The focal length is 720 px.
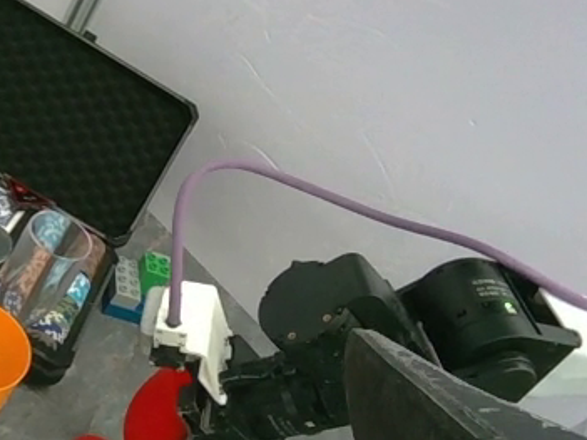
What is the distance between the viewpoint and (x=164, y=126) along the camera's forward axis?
88.5cm

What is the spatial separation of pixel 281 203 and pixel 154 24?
310 mm

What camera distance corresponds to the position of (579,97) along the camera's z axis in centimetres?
81.9

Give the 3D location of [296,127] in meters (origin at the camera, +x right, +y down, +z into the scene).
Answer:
(-0.001, -0.117, 0.955)

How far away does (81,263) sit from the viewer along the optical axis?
74.3 cm

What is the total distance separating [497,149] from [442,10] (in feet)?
0.541

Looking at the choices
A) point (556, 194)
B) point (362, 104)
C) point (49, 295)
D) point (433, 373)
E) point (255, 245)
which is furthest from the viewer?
point (255, 245)

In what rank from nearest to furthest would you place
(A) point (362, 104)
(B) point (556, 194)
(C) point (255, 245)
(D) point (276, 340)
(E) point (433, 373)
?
(E) point (433, 373) → (D) point (276, 340) → (B) point (556, 194) → (A) point (362, 104) → (C) point (255, 245)

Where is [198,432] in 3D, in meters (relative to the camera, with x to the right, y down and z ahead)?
(-0.066, 0.146, 0.489)

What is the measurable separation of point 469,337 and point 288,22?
0.597 meters

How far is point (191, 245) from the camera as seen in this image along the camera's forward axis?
3.458ft

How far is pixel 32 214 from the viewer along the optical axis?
0.776 meters

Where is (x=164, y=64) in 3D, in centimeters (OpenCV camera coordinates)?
(-18.4, -22.0, 101.8)

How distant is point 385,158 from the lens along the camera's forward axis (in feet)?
3.002

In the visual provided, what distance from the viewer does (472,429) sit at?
98mm

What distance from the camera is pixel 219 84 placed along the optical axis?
989mm

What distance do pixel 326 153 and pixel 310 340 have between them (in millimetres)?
565

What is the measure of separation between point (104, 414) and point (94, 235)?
0.216 m

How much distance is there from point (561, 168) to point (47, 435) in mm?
600

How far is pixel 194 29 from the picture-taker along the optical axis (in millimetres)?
988

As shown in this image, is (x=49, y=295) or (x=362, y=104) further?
(x=362, y=104)

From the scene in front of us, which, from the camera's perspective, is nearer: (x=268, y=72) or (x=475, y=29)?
(x=475, y=29)

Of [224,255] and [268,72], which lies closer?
[268,72]
